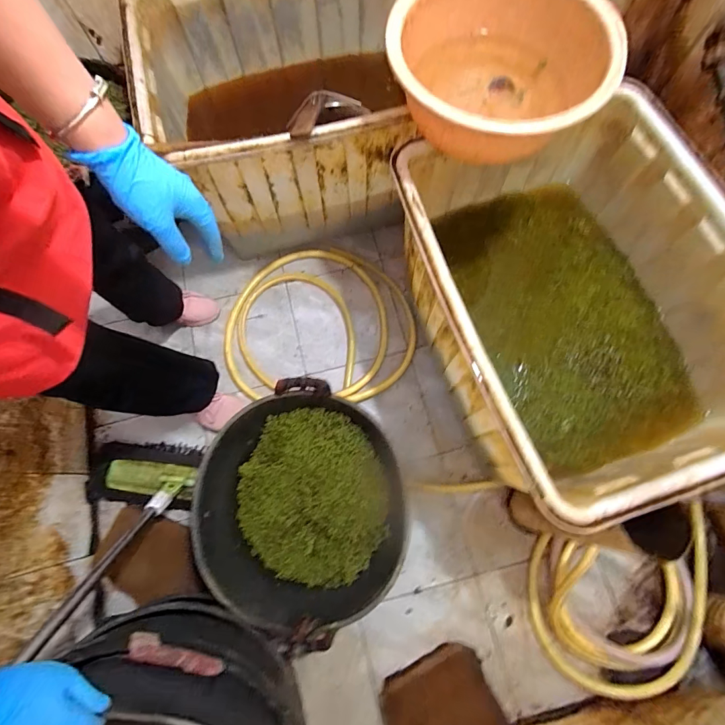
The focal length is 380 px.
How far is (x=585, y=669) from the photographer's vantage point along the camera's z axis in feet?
2.740

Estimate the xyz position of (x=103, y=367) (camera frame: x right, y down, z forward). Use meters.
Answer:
(-0.438, 0.009, 0.632)

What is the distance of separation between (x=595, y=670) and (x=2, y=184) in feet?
4.502

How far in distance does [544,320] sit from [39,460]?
3.919ft

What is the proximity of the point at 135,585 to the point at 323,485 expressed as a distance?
443mm

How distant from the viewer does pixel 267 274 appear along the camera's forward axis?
1.146 m

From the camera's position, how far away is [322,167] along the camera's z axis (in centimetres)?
85.0

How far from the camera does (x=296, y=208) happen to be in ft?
3.088

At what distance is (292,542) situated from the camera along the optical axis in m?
0.868

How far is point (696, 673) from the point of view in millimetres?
792

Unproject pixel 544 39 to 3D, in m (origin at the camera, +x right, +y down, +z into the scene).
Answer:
(0.330, -0.586, 0.693)

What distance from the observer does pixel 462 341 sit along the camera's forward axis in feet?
2.053

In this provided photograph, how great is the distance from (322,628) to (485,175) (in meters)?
1.022

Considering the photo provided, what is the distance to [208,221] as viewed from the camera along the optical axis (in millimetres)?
415

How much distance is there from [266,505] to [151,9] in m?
1.206

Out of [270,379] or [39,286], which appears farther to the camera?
[270,379]

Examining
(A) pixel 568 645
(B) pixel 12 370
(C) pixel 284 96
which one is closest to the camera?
(B) pixel 12 370

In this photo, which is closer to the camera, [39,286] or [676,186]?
[39,286]

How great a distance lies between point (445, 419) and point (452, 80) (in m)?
0.774

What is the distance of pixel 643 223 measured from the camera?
84.5 centimetres

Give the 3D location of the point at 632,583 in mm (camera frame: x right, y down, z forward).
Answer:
(645, 527, 897)

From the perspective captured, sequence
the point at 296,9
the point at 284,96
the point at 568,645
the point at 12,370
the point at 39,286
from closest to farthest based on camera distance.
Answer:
1. the point at 12,370
2. the point at 39,286
3. the point at 568,645
4. the point at 296,9
5. the point at 284,96
